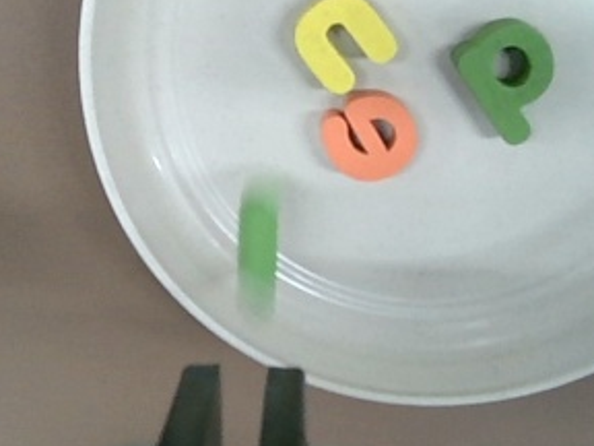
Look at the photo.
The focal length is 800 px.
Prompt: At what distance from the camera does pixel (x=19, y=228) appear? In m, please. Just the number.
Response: 0.243

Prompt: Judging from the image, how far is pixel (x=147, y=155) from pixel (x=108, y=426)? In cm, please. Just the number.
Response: 10.6

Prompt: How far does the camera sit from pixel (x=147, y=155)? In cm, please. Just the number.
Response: 21.5

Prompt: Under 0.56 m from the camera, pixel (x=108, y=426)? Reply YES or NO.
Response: YES

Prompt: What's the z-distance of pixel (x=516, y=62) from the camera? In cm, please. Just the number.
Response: 22.0

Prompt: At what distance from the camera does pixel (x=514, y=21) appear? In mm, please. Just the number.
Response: 214

